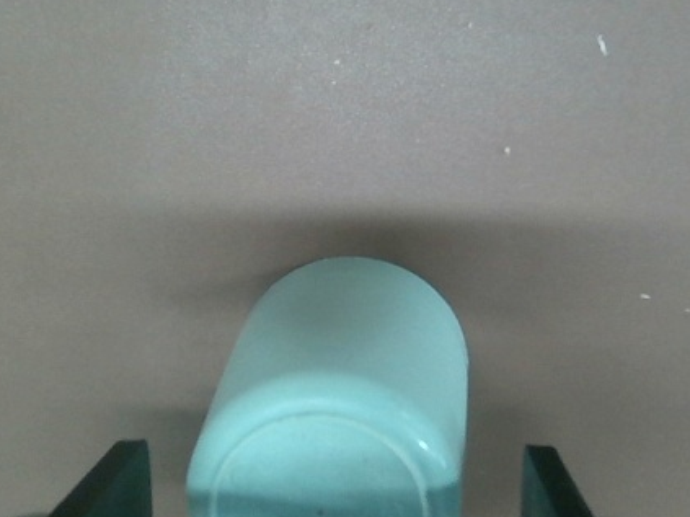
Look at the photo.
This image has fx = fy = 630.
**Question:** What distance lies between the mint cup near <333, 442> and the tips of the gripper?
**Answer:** 0.045 m from the fingertips.

